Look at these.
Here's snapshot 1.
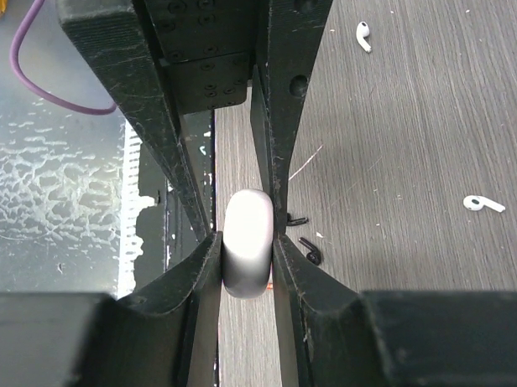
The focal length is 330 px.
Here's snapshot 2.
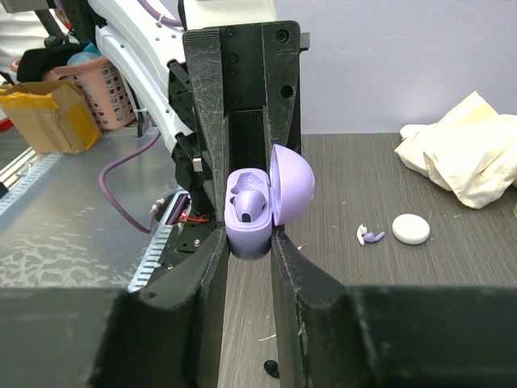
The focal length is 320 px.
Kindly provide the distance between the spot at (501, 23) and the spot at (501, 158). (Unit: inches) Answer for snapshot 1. About 5.4 inches.
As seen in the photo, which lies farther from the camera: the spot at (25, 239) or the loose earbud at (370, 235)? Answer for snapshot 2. That's the spot at (25, 239).
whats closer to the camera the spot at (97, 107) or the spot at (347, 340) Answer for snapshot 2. Should be the spot at (347, 340).
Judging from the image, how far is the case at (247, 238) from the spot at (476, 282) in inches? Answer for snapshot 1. Just about 10.2 inches.
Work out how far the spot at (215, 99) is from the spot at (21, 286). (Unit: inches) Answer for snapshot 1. 17.3 inches
